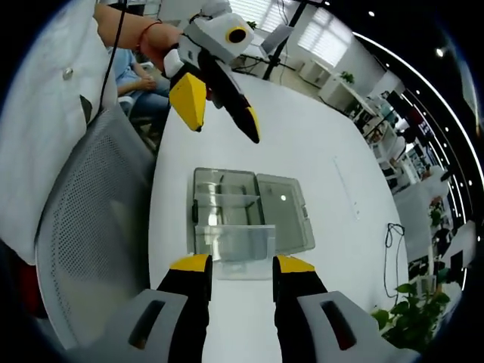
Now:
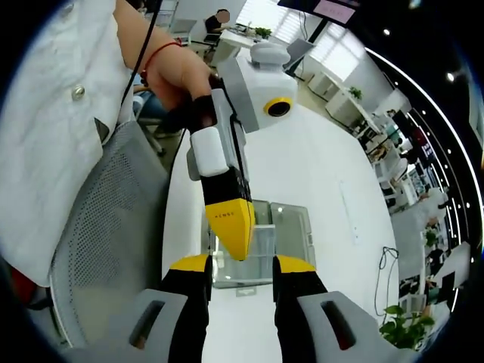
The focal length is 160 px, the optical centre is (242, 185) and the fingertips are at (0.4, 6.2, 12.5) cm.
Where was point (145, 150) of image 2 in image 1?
[130, 133]
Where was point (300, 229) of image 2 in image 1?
[293, 202]
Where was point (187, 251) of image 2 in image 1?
[174, 232]
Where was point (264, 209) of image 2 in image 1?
[249, 181]
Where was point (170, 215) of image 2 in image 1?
[155, 194]
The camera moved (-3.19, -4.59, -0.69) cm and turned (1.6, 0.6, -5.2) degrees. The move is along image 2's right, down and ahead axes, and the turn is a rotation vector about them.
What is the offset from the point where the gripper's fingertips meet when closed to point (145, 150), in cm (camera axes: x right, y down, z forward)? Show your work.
Same point in image 1: (130, 133)
Lens distortion: too large to triangulate
Depth by eye ≈ 22.2 cm
Right of the camera ≈ -15.7 cm
Down from the camera ≈ -5.7 cm
Offset = (right, down, depth) - fingertips = (-15.7, -5.7, 22.2) - (0.4, 6.2, 12.5) = (-16.1, -11.9, 9.7) cm
If I closed now, would that point be between the fingertips? no
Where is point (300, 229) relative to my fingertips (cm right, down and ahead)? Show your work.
Same point in image 1: (293, 202)
Lens distortion: too large to triangulate
Depth by eye ≈ 34.2 cm
Right of the camera ≈ 13.4 cm
Down from the camera ≈ 10.2 cm
Offset = (right, down, depth) - fingertips = (13.4, 10.2, 34.2) - (0.4, 6.2, 12.5) = (13.0, 4.0, 21.7) cm
If I closed now, would that point be between the fingertips? no
